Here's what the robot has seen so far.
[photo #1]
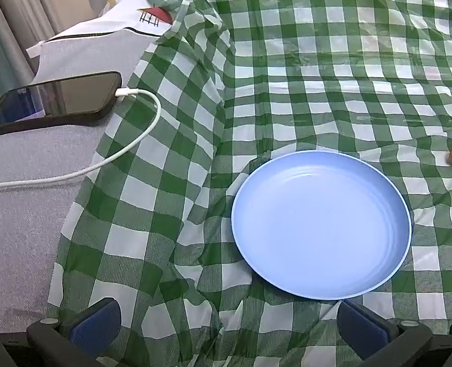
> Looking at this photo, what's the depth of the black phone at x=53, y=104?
0.309 m
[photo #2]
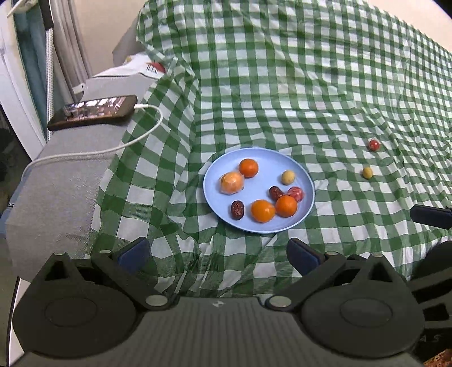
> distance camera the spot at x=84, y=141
0.250 m
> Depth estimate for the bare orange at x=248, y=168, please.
0.393 m
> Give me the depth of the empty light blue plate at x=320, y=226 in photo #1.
0.363 m
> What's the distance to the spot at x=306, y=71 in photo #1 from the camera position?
0.584 m
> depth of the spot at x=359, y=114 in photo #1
0.487 m
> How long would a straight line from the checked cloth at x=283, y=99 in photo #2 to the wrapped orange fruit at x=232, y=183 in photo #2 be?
0.410 m
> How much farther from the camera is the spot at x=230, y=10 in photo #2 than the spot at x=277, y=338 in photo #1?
0.201 m
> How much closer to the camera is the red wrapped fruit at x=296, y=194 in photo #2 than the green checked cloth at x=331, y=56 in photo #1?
0.235 m
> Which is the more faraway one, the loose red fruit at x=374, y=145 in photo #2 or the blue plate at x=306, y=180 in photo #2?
the loose red fruit
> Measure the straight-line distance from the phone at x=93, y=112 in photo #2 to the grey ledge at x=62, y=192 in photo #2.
0.159 m
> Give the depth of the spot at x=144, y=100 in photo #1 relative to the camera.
0.377 m
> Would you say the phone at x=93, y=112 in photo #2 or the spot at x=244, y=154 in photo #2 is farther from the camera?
the spot at x=244, y=154 in photo #2
